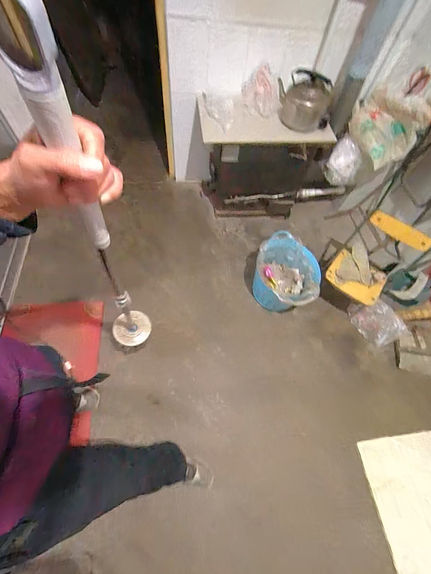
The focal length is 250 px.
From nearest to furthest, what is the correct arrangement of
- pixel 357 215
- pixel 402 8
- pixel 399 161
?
pixel 402 8, pixel 399 161, pixel 357 215

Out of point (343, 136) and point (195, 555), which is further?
point (343, 136)

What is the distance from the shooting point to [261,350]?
134.8 cm

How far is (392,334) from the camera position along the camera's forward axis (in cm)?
140.4

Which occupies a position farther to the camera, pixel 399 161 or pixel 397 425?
pixel 399 161

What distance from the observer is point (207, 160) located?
66.04 inches

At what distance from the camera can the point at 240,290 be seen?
1518mm

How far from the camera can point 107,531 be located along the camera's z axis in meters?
1.018

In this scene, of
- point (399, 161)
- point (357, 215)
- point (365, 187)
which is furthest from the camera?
point (357, 215)

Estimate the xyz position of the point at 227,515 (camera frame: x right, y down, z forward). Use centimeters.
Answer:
(5.2, 100.2, 108.3)

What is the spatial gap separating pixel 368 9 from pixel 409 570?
2497mm

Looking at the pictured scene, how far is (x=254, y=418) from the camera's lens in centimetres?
121.9

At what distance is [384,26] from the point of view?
1.225 m

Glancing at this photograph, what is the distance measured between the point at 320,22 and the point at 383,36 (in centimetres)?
44.2

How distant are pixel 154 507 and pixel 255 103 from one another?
198.4 centimetres

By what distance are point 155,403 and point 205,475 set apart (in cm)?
38.8

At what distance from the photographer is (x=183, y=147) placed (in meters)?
1.822

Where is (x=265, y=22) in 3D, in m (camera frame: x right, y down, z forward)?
(0.209, -1.114, 1.041)

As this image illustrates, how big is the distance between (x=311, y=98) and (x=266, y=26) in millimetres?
345

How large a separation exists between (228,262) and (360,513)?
1.396m

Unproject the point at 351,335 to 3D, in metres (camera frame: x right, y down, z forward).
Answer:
(0.813, 0.290, 1.478)

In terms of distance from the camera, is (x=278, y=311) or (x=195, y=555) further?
(x=278, y=311)

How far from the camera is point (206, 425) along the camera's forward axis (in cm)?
121.3
